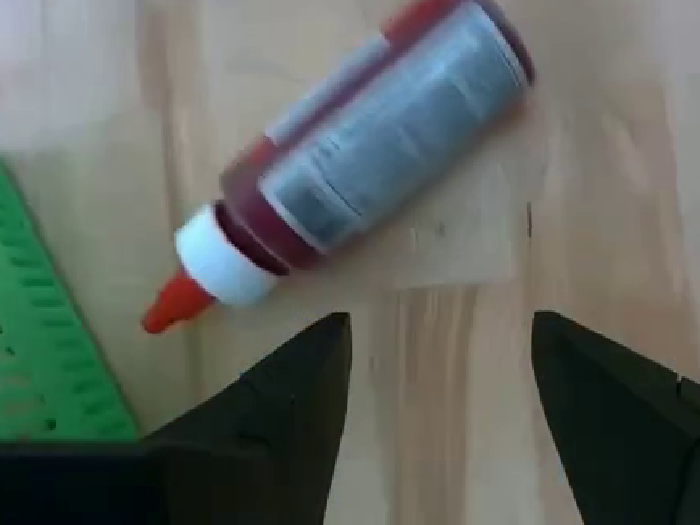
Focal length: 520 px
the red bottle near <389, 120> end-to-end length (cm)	12.3
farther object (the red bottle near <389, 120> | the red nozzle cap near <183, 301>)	red nozzle cap
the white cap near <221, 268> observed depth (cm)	12.7
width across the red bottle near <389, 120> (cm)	3.4
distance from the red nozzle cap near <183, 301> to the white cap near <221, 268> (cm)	2.2
